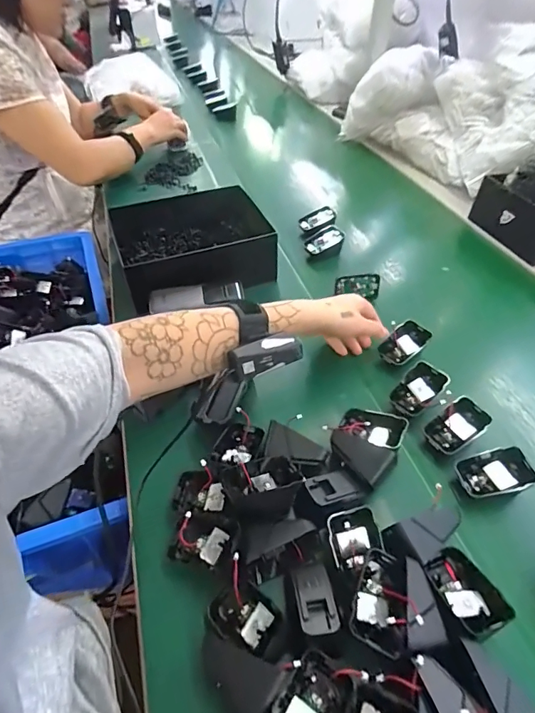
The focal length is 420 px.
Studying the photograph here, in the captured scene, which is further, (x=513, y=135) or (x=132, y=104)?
(x=132, y=104)

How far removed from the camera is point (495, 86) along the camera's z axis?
872 millimetres

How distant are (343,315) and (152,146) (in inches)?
31.90

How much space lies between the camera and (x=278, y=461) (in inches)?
16.23

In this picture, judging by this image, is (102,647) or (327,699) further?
(102,647)

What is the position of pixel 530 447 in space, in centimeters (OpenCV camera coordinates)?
(29.7, 10.3, 47.7)

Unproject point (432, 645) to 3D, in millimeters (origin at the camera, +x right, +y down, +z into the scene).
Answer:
(122, 214, 312)

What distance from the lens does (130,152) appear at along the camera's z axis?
0.923 metres

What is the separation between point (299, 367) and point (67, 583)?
0.411 m

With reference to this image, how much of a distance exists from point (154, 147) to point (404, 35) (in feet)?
2.856

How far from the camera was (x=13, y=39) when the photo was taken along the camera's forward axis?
0.828 m

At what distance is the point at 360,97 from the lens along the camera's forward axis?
1.079 m

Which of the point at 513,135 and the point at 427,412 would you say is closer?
the point at 427,412

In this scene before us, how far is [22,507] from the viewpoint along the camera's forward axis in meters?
0.461

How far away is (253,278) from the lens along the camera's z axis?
0.675m

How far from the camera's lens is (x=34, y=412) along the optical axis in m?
0.252

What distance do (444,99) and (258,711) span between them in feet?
3.780

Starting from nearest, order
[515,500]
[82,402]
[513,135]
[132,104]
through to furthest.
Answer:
[82,402] → [515,500] → [513,135] → [132,104]

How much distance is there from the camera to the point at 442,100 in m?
0.970

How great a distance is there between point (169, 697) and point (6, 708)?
12.9 centimetres

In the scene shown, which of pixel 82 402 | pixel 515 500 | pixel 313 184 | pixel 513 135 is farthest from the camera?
pixel 313 184

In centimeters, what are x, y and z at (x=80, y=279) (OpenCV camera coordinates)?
(-36.6, -15.0, 81.9)

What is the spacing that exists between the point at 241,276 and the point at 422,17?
116.5cm
